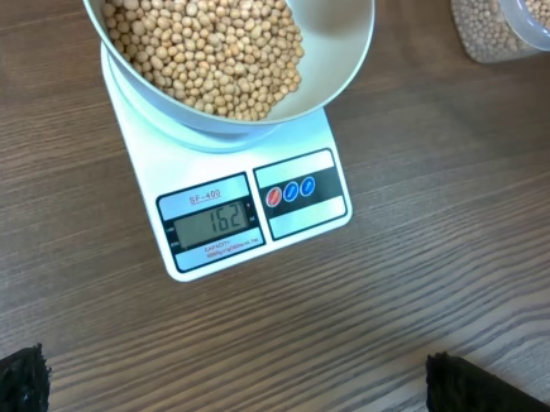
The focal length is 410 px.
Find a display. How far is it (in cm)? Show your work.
Location: (219, 221)
Opposite edges: (177, 235), (244, 213)
Size in the image = sqrt((244 - 177)^2 + (235 - 213)^2) = 71 px
Physical size ≈ 5.1 cm
Depth = focal length * physical size / size in the image = 410 * 5.1 / 71 = 29.5 cm
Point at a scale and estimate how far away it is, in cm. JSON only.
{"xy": [244, 191], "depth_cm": 29.8}
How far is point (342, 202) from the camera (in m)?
0.323
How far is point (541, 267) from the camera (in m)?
0.394
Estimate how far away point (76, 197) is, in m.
0.284
